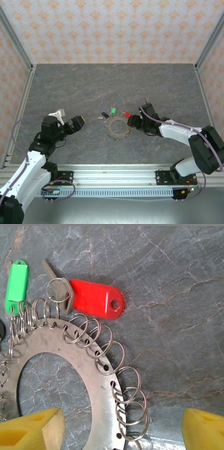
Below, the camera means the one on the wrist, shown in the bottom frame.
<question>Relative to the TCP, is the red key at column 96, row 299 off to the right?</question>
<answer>no</answer>
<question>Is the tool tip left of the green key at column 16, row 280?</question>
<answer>no</answer>
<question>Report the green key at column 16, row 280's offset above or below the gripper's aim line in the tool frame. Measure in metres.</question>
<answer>0.048 meters up</answer>
